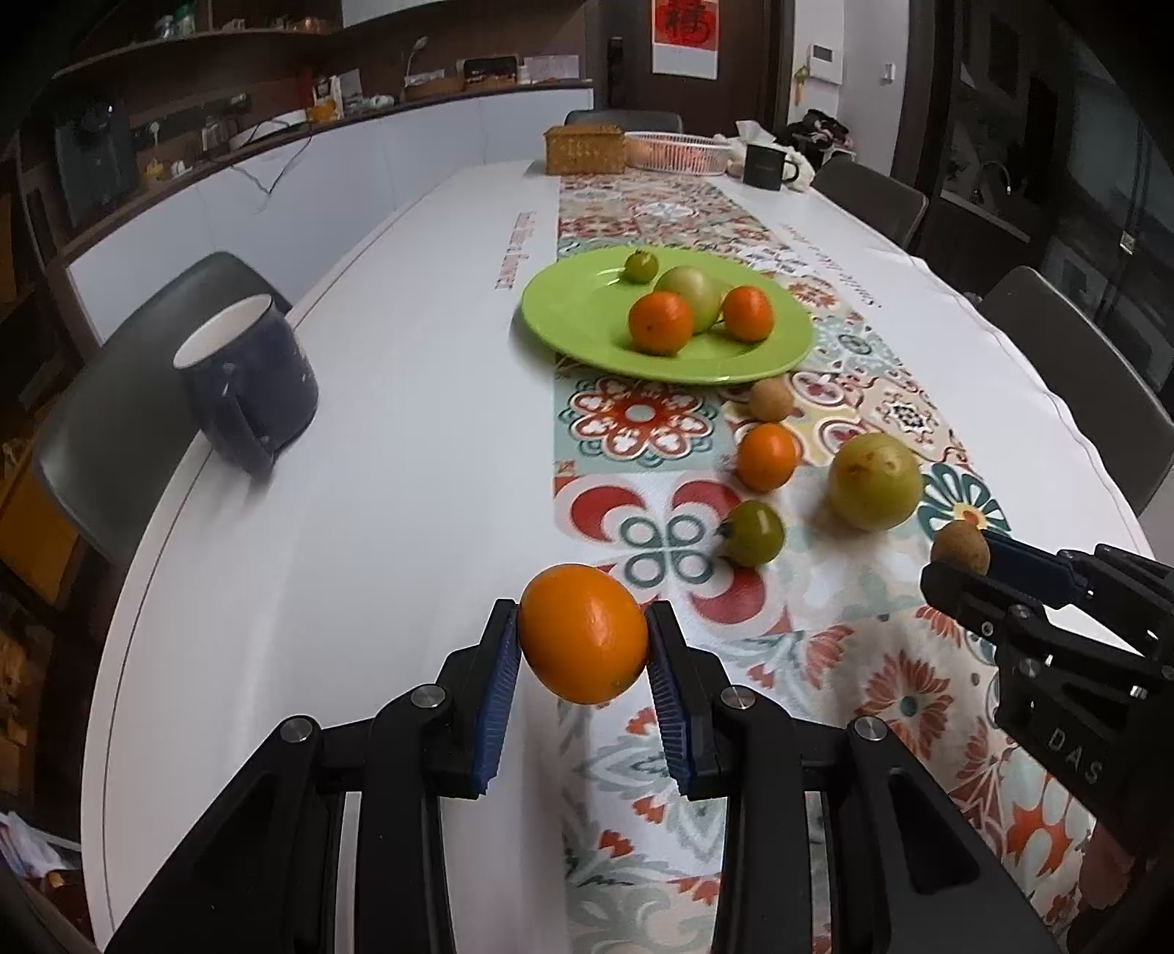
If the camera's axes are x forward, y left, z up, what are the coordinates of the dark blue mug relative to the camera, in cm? 20.3, 19.1, 6.5
